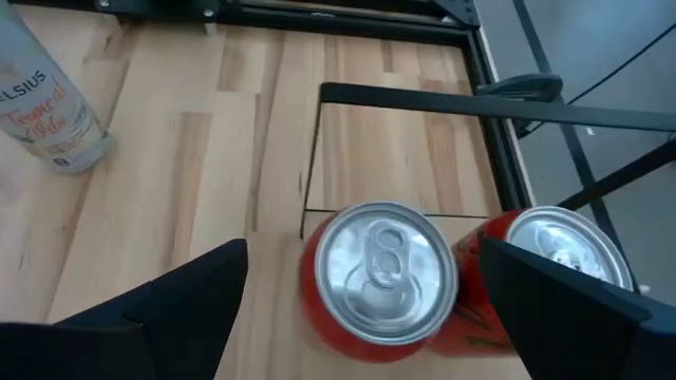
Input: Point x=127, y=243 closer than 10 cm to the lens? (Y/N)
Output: N
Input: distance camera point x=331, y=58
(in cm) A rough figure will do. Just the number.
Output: 40
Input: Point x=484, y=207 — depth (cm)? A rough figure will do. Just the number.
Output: 34
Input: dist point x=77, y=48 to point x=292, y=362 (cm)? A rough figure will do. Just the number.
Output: 38
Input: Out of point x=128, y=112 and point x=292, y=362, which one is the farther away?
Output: point x=128, y=112
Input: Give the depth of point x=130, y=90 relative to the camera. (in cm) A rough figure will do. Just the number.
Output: 34
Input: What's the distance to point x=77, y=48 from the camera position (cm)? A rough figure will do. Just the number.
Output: 36
